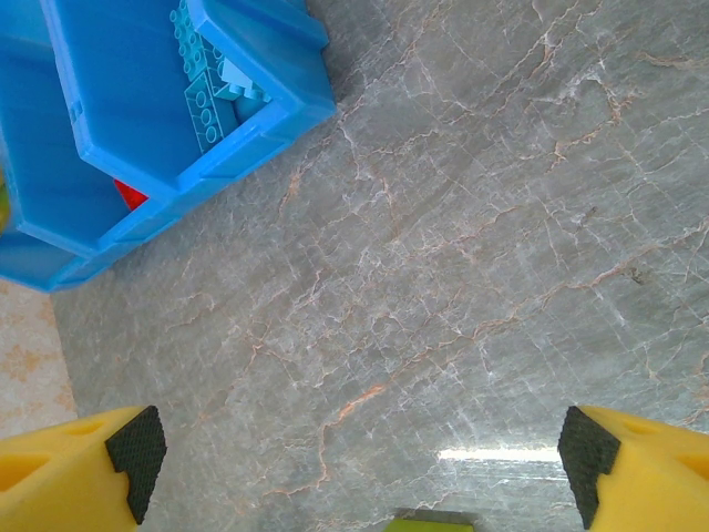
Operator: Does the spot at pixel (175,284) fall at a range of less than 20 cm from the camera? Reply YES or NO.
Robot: NO
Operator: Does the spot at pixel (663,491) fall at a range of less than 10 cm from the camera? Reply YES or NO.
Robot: YES
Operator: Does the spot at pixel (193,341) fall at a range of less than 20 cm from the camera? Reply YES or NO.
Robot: NO
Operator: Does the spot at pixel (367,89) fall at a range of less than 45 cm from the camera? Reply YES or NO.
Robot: YES
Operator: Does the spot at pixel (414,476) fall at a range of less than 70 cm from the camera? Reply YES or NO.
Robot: YES
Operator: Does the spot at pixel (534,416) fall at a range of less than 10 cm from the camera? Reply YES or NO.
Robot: NO
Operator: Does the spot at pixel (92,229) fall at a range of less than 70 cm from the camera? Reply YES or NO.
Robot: YES
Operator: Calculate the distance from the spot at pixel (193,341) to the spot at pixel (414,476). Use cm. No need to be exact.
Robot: 26 cm
